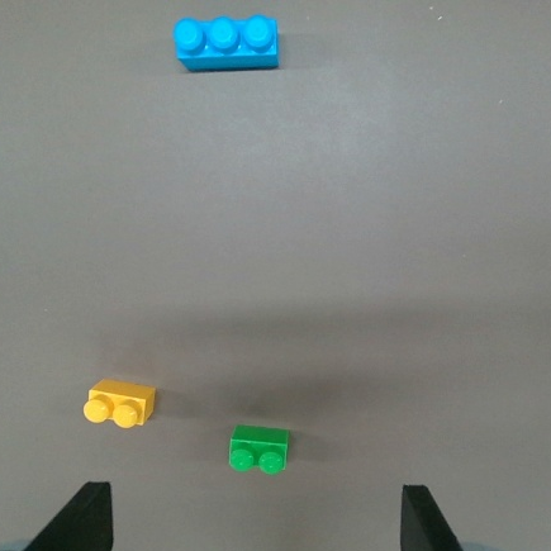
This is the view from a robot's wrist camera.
> What's the approach distance from the fingertips to the yellow block (millimetres)? Roughly is fine.
355mm.
> Please estimate how far the blue three-stud brick located at (223, 43) lies ahead of the gripper tips along its pointing axis. Report lengths in millimetres. Roughly is fine.
304mm.
> How far to the side of the end effector does the green brick located at (256, 446) lie (millimetres)? Roughly is fine.
Left: 27mm.
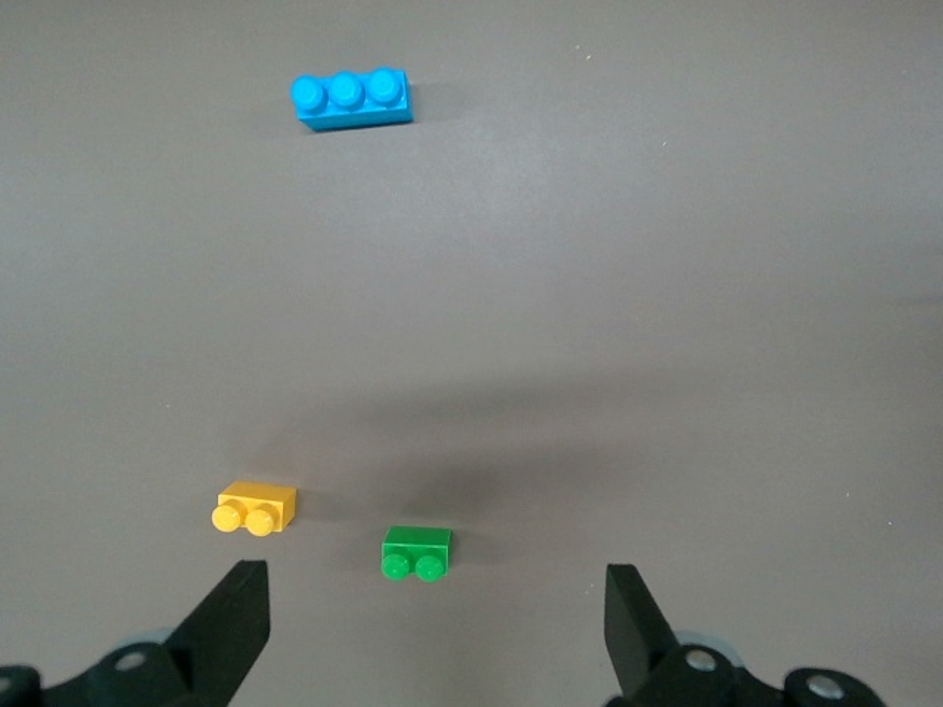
> What's the approach distance from the fingertips to the green two-stud brick located at (417, 551) (millimetres)? Roughly is fine.
362mm.
> Please estimate how far the blue three-stud brick located at (345, 99) lies ahead of the gripper tips along its pointing axis. Report lengths in millimetres. Roughly is fine.
323mm.
> How far to the side of the end effector does the yellow block lie (millimetres)? Roughly is fine.
Left: 195mm.
